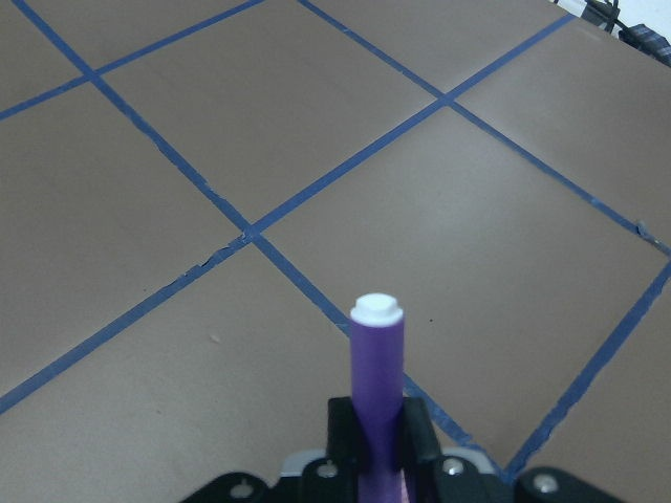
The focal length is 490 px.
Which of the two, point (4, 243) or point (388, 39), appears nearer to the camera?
point (4, 243)

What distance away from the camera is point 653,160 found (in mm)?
449

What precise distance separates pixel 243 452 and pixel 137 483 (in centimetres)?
6.2

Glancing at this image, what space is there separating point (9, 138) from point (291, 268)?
272mm

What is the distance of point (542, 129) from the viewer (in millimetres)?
461

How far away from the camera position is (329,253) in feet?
1.222

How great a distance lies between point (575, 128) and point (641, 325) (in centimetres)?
20.3

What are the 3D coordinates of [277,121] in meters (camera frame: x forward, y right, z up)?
(0.442, -0.056, 0.121)

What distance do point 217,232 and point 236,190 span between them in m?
0.043

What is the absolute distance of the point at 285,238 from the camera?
377mm

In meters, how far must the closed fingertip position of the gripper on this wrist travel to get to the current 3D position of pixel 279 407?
0.163

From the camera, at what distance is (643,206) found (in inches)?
16.48

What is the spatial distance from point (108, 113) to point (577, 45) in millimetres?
491

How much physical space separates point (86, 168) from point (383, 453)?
0.364m

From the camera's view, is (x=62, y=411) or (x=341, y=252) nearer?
(x=62, y=411)

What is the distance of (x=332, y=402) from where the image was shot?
0.497 ft

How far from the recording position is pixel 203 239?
371 mm

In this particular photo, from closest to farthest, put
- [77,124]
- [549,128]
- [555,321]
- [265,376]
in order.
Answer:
[265,376] → [555,321] → [77,124] → [549,128]

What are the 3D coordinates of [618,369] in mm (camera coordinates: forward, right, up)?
(339, 195, -81)

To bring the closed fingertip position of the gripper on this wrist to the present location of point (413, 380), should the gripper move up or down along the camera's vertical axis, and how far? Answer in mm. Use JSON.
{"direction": "down", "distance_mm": 28}

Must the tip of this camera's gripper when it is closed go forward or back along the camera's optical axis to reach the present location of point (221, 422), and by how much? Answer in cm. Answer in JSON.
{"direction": "forward", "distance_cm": 14.2}

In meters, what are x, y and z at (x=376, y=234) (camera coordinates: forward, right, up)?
(0.384, 0.030, 0.015)

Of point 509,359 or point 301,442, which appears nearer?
point 301,442

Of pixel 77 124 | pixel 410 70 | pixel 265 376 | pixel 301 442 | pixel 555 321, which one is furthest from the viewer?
pixel 410 70

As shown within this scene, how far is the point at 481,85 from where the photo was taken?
48.8 cm

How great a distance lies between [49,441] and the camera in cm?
29.0

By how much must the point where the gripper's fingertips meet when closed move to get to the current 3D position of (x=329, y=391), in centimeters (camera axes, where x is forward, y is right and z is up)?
(15.7, -1.8, -3.3)
